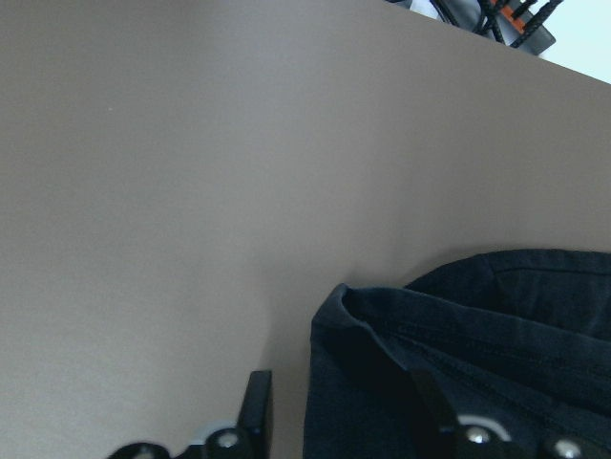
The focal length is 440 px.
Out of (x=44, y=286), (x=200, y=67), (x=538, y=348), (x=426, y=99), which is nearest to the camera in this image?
(x=44, y=286)

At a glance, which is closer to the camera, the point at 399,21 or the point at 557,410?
the point at 557,410

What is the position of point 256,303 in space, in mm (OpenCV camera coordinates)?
(-26, 38, 234)

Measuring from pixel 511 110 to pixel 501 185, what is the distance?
56 mm

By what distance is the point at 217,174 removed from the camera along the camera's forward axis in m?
0.249

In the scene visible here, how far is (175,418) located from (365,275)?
121 millimetres

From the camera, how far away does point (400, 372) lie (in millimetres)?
198

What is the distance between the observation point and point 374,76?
284mm

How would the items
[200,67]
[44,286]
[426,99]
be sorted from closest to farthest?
[44,286]
[200,67]
[426,99]

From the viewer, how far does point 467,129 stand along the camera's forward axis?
28.6 cm

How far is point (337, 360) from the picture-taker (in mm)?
225

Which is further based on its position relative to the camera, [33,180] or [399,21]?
[399,21]

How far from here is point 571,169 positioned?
291 millimetres

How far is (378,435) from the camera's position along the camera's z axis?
0.213 m

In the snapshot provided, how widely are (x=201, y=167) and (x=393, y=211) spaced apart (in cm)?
11.3

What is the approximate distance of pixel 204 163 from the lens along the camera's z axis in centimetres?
25.0

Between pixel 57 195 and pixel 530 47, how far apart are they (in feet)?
1.249

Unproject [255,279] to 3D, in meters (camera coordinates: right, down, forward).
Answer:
(-0.027, 0.025, 0.237)

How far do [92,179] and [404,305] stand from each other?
17.9cm

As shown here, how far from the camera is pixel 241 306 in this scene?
0.232m

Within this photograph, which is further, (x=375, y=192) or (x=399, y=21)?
(x=399, y=21)

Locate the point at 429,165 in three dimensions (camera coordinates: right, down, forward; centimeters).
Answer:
(7.6, -4.1, 27.4)
